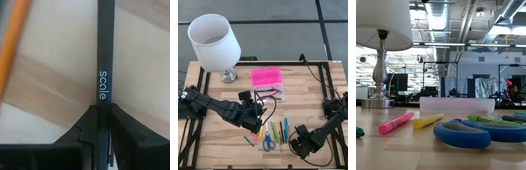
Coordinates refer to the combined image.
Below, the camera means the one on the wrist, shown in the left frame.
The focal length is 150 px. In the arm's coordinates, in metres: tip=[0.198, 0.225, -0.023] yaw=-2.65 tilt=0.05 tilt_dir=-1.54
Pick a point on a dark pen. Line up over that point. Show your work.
Dark pen: at (106, 71)
Spot straight below the gripper: (102, 112)
Error right in the picture ≈ 0.000 m
Error up in the picture ≈ 0.032 m
Picture right, in the arm's axes = (cos(yaw), sin(yaw)) = (cos(-2.65), sin(-2.65)) = (-0.882, -0.472)
Picture up, in the arm's axes = (-sin(yaw), cos(yaw)) = (0.472, -0.882)
Move = error right × picture right + error up × picture up = 0.000 × (-0.882, -0.472) + 0.032 × (0.472, -0.882) = (0.015, -0.028) m
New position = tip + move = (0.198, 0.225) + (0.015, -0.028) = (0.213, 0.197) m
Distance to move = √(0.015² + (-0.028)²) = 0.032 m
Already lined up (within 0.02 m)? 0.032 ≥ 0.02, so no
